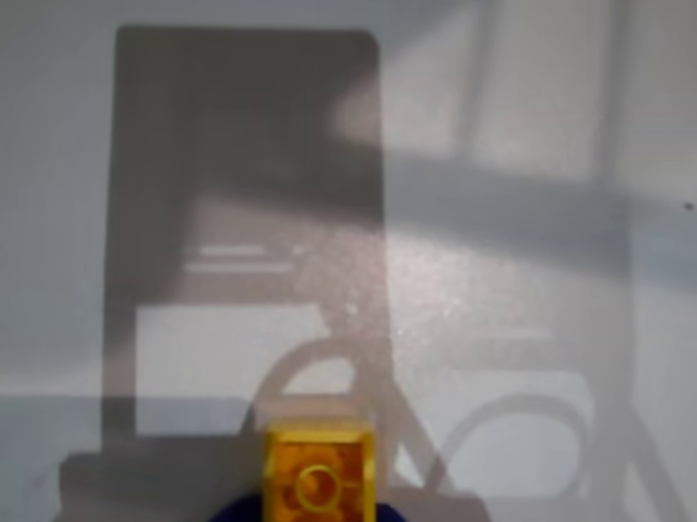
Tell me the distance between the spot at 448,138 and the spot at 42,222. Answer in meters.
around 0.075 meters

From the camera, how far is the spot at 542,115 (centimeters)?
around 9.6 centimeters

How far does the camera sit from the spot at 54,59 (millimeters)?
around 92 millimeters

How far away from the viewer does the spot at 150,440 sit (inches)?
around 3.3 inches

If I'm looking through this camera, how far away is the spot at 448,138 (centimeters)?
around 9.4 centimeters

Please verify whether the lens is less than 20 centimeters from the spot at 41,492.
yes

